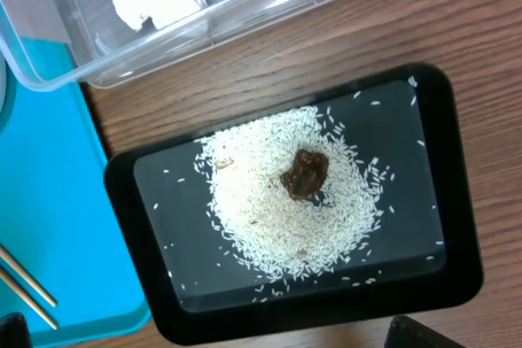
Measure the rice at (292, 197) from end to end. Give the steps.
Physical size ≈ 14.7 cm
Edge pixels: (266, 117), (318, 273)
Size in the image = sqrt((318 - 266)^2 + (273 - 117)^2) = 164 px
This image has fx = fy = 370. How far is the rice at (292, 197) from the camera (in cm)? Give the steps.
Distance = focal length * physical size / size in the image = 370 * 14.7 / 164 = 33.2 cm
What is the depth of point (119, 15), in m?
0.30
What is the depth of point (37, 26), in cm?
26.9
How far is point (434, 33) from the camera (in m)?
0.28
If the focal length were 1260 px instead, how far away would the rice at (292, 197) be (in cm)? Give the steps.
Distance = focal length * physical size / size in the image = 1260 * 14.7 / 164 = 112.9 cm
